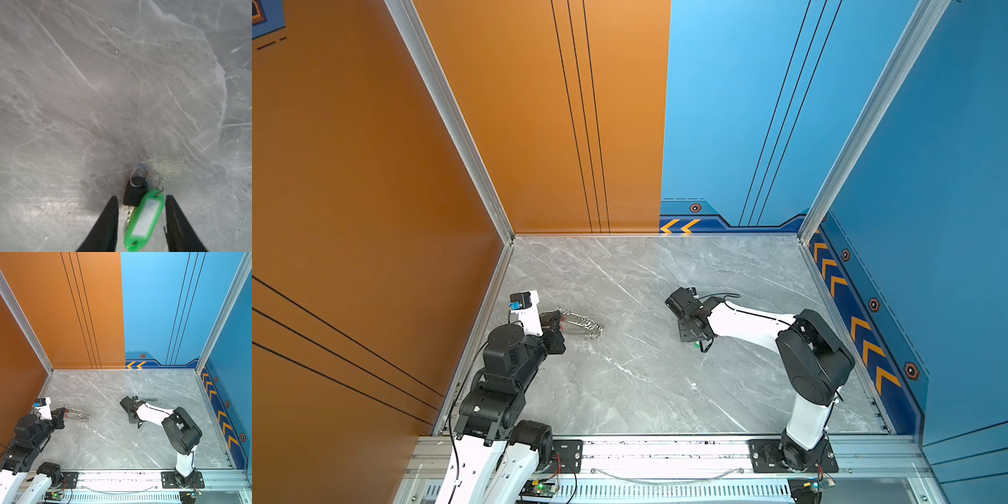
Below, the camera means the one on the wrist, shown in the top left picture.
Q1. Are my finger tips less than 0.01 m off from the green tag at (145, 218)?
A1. no

